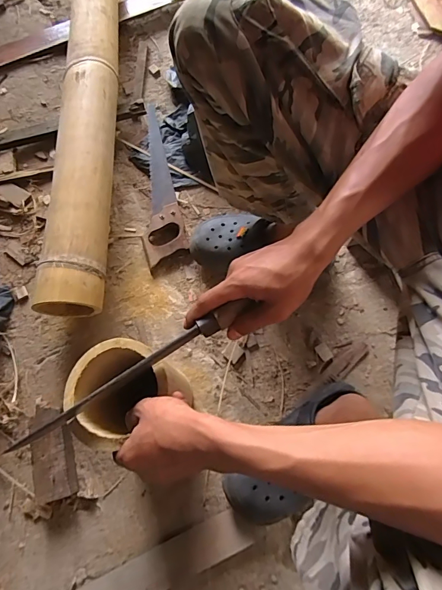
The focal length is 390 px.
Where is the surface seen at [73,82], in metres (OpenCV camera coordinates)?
(-0.310, -0.447, 0.724)

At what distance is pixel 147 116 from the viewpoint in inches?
35.29

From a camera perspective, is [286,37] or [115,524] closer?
[286,37]

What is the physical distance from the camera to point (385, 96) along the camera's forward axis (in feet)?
1.367

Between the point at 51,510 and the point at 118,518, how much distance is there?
115mm

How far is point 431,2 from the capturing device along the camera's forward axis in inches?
38.25

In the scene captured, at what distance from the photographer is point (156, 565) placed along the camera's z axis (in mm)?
638

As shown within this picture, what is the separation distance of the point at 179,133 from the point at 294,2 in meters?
0.517

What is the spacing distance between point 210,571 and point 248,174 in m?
0.589

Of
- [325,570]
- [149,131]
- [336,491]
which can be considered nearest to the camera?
[336,491]

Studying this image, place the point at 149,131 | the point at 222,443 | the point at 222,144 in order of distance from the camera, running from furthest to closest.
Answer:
the point at 149,131 > the point at 222,144 > the point at 222,443

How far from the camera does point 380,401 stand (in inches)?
28.82

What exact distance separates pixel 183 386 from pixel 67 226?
347 mm

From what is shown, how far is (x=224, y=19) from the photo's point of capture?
36.9 cm

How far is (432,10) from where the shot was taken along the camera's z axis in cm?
96.7

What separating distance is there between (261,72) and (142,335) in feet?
1.644

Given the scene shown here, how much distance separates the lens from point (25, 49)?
902 millimetres

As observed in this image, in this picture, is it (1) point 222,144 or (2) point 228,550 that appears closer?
(1) point 222,144

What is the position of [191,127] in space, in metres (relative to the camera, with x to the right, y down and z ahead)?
(-0.067, -0.365, 0.785)

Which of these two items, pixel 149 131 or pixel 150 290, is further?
pixel 149 131

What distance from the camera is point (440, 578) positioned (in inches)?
11.84

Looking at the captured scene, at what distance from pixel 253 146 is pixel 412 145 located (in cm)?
19.6

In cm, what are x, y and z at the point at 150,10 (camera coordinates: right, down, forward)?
(-19.7, -79.6, 95.8)
